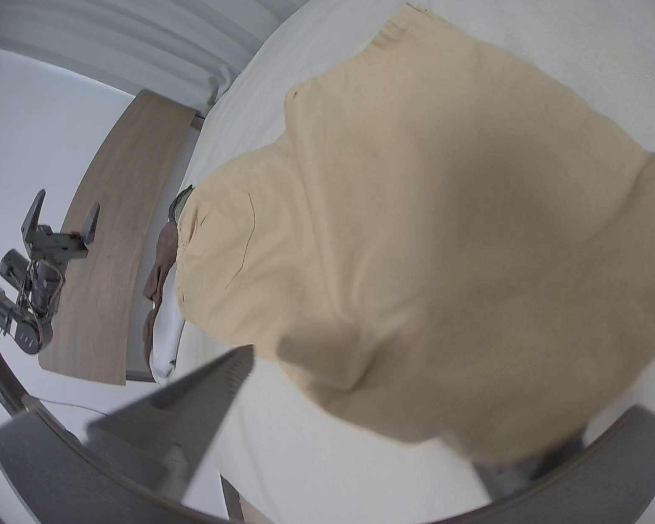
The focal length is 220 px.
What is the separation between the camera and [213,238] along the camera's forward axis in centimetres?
26.7

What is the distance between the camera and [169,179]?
0.932 meters

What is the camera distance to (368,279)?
0.117 metres

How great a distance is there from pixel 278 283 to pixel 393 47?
21.7cm

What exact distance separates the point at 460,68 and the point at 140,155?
52.14 inches

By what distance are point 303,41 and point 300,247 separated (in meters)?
0.483

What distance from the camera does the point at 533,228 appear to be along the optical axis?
2.70 inches

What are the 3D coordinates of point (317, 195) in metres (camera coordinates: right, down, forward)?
(-0.007, -0.042, 0.134)

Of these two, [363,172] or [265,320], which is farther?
[265,320]

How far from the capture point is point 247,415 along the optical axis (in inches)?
7.35

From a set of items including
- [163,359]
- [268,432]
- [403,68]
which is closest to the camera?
[403,68]

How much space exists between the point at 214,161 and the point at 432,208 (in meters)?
0.586

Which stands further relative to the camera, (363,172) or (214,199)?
(214,199)

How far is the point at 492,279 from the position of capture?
0.255ft

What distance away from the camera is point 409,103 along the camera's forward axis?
0.119m

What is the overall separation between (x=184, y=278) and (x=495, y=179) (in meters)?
0.359

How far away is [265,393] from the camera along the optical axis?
0.568 ft

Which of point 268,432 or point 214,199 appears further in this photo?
point 214,199

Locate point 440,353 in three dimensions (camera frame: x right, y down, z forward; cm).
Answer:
(4.9, 4.1, 8.6)

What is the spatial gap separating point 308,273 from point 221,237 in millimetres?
161

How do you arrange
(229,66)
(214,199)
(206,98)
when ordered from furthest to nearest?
(206,98) → (229,66) → (214,199)

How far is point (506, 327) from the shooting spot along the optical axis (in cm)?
6.7

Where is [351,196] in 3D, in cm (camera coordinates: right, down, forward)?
(1.5, -3.9, 12.7)
